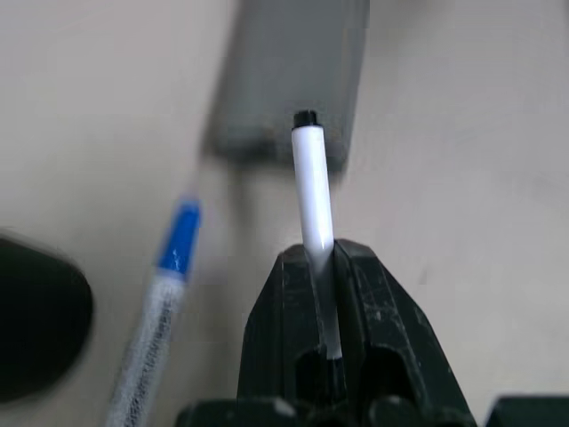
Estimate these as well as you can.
pixel (x=373, y=229) z-depth: 6 inches
the white marker @ (x=312, y=182) camera depth: 4 inches
pixel (x=83, y=330) depth: 5 inches
pixel (x=180, y=326) observed depth: 6 inches
depth offset pixel (x=190, y=317) relative to pixel (x=425, y=327): 3 inches
